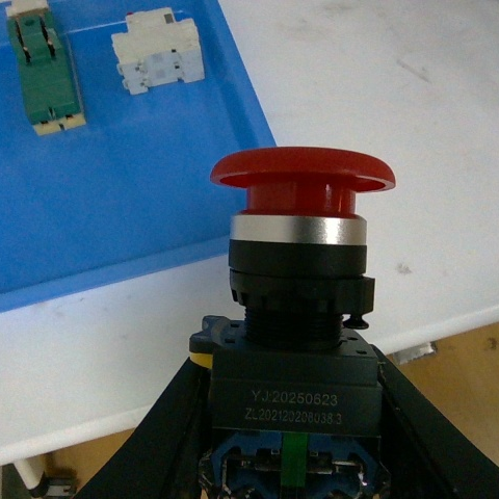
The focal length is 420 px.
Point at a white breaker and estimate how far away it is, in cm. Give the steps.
Pixel: (158, 52)
Edge pixels: (117, 56), (199, 40)
Size in the image = sqrt((199 - 117)^2 + (56 - 40)^2) = 84 px
Actual size: about 7.4 cm
Distance = focal length * actual size / size in the image = 420 * 7.4 / 84 = 37.0 cm
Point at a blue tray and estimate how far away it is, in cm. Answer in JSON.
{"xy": [105, 202], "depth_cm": 34.1}
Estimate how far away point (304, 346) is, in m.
0.077
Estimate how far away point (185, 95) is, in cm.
39.0
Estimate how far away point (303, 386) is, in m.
0.073
